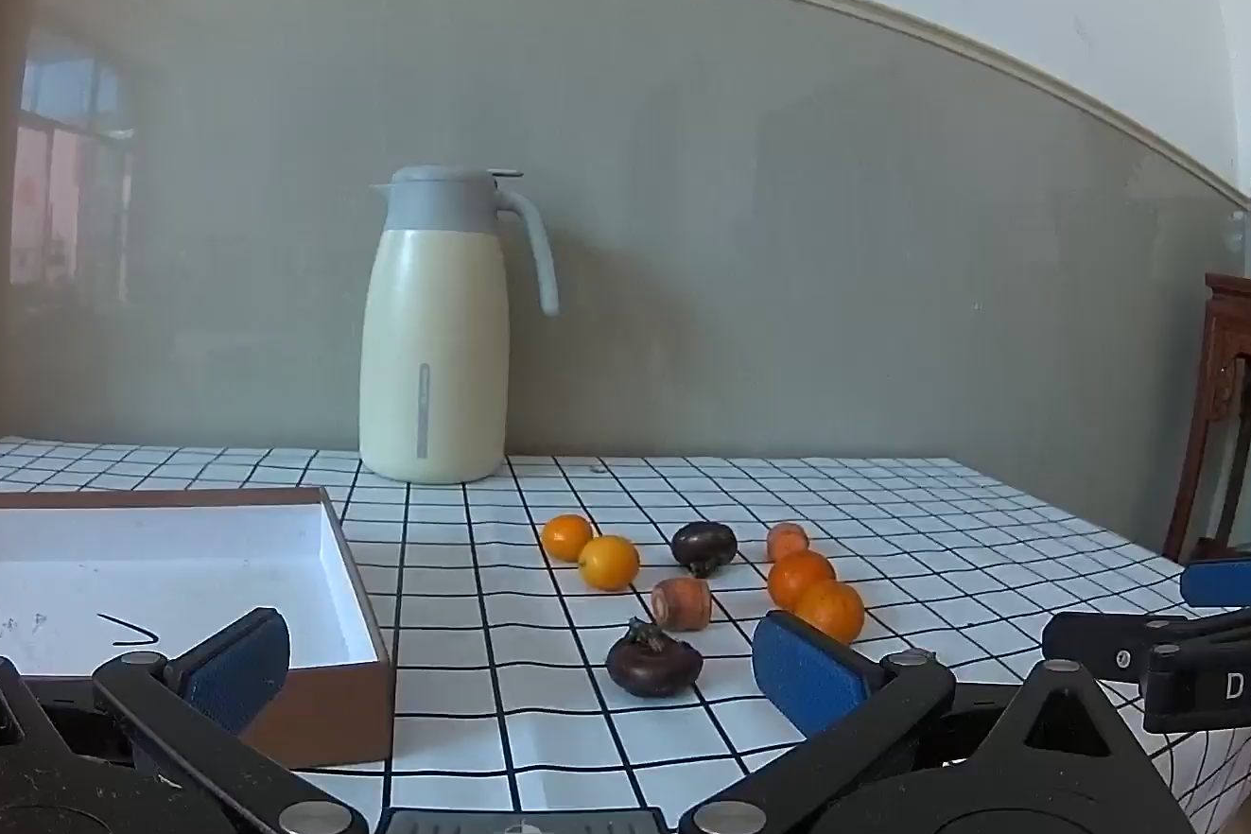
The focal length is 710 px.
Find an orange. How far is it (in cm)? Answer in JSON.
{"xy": [831, 604], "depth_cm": 34.6}
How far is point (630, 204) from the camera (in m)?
0.699
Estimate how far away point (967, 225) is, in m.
0.747
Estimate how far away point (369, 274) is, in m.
0.683
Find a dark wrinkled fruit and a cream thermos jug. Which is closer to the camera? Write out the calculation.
Dark wrinkled fruit: at (704, 545), depth ~ 44.3 cm
Cream thermos jug: at (437, 297), depth ~ 57.1 cm
Depths: 44.3 < 57.1
Closer to the camera: dark wrinkled fruit
